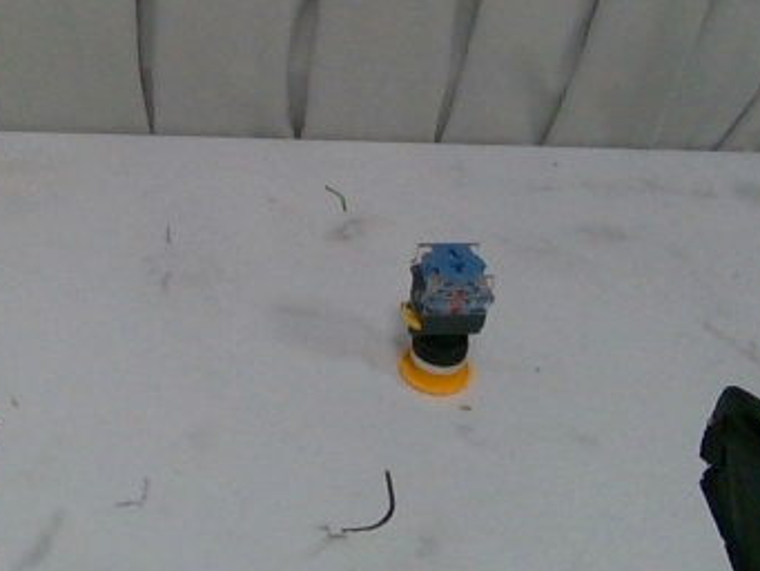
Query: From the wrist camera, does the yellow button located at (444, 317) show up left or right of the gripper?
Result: right
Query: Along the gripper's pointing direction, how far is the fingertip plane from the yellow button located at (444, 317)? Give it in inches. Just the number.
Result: 10.8
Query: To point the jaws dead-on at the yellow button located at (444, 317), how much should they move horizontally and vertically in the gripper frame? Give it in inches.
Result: right: 3.4; down: 8.1
